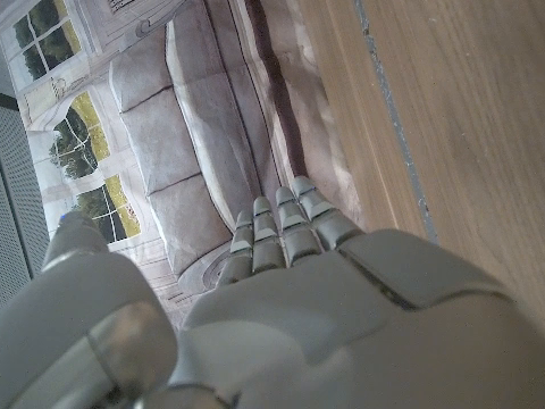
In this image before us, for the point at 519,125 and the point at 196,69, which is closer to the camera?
the point at 519,125

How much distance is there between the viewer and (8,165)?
1158 millimetres

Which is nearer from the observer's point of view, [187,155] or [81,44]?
[187,155]

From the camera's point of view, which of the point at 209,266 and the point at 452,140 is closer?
the point at 452,140

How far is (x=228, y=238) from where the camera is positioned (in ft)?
1.90

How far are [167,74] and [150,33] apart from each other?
0.396 ft

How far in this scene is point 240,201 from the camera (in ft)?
1.87

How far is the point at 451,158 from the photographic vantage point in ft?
0.78

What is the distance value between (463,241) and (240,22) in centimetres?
55.0

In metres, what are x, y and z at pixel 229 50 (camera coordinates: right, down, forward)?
(-0.096, -0.307, 0.551)

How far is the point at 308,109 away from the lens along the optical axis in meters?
0.56

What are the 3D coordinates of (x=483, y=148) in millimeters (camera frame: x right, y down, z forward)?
(146, -36, 200)

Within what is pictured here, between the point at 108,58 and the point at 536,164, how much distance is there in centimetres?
81.6

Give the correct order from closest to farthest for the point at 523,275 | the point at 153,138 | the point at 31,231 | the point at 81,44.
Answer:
1. the point at 523,275
2. the point at 153,138
3. the point at 81,44
4. the point at 31,231

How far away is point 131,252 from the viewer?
61.0 cm

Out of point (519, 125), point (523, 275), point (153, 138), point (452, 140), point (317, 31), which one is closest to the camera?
point (519, 125)

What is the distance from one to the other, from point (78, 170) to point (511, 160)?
2.732ft

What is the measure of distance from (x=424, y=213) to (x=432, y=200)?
27 millimetres

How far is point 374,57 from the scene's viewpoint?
0.32 m

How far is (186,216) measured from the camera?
21.67 inches

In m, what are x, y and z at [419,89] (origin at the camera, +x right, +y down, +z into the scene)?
(0.130, -0.095, 0.250)

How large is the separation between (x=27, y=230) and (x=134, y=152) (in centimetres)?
114.6

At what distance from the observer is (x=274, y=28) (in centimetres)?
56.5
